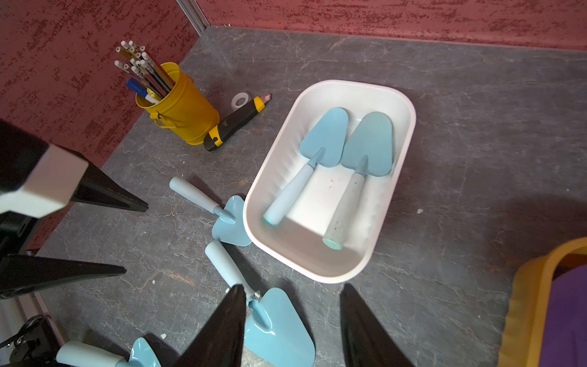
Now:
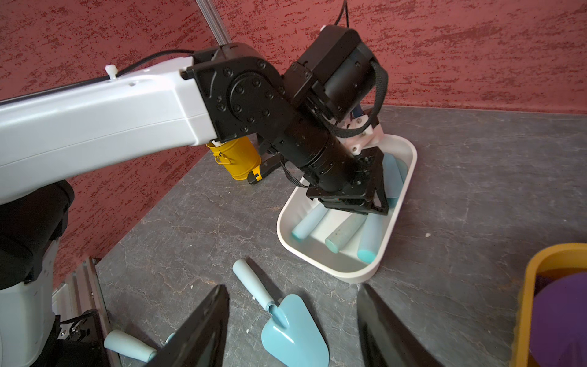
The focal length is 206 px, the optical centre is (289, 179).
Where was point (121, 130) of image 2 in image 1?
moved
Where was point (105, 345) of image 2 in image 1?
[59, 359]
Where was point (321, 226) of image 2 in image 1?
[299, 203]
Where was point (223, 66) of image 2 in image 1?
moved
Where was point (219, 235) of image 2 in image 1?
[177, 217]
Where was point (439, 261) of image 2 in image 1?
[431, 242]
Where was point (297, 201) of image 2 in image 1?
[267, 176]
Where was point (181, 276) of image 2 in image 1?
[139, 270]
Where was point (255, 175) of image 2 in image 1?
[213, 139]
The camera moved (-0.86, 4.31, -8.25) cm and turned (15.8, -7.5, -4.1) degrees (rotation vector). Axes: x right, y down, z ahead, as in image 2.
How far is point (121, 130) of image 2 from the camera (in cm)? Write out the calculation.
Match in image 1: it moved, so can't triangulate
Depth by eye ~ 15.4 cm
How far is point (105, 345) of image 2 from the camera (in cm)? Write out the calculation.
Match in image 1: (59, 359)
Lens distortion: small, but non-square pixels can throw off triangulation
Depth by eye ~ 35.4 cm
